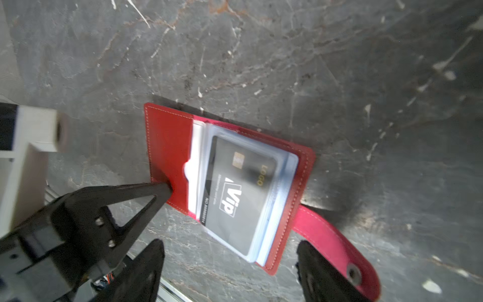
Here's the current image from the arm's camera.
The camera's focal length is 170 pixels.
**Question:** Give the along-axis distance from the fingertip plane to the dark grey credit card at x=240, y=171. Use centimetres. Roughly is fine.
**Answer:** 5 centimetres

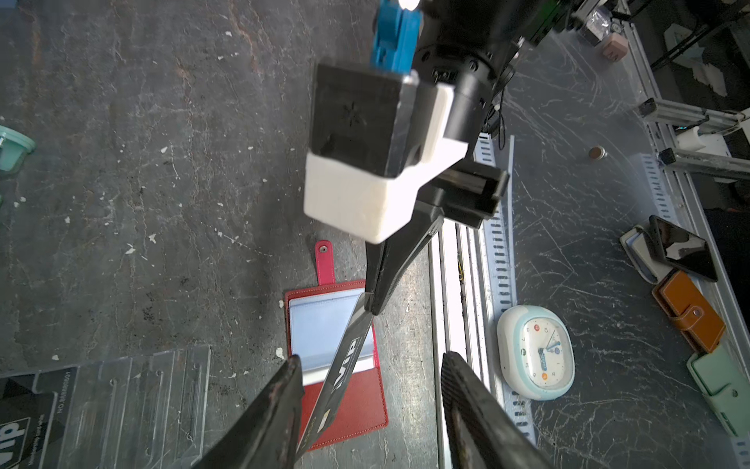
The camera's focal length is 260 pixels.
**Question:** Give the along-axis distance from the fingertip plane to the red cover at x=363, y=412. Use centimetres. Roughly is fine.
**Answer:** 12 centimetres

